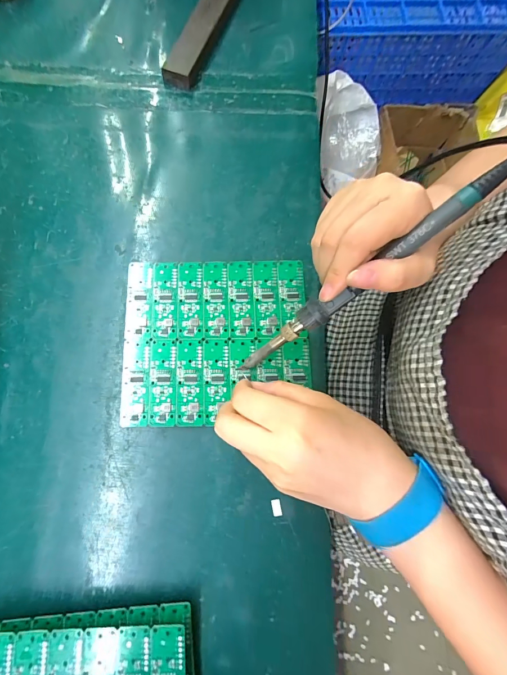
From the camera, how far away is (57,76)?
29.8cm

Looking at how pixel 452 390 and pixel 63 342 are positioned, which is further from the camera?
pixel 63 342

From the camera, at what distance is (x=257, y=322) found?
0.266 metres

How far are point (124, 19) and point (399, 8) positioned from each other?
0.851 metres

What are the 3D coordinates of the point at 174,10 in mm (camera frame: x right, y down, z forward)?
(-92, -369, 337)

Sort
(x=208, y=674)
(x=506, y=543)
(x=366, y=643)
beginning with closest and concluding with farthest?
1. (x=506, y=543)
2. (x=208, y=674)
3. (x=366, y=643)

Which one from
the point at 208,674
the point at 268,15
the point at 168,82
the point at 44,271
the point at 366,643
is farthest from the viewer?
the point at 366,643

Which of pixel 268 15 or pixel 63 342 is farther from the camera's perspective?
pixel 268 15

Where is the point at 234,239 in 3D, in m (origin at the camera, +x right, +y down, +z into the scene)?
(-0.021, -0.092, 0.292)

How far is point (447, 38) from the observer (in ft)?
2.770

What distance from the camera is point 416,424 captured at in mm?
212

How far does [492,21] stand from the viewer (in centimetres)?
84.6

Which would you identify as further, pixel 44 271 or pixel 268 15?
pixel 268 15

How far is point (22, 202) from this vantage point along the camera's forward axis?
0.882 ft

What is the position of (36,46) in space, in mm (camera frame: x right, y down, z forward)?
(-232, -310, 298)

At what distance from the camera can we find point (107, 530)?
0.747ft

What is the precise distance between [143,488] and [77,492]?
0.168 ft

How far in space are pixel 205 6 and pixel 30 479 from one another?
490 mm

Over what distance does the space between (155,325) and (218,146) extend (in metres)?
0.196

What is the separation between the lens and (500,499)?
16.8 centimetres

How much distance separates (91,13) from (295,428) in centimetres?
48.0

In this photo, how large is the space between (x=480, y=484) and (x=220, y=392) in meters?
0.160

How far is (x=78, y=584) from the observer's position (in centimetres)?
21.6
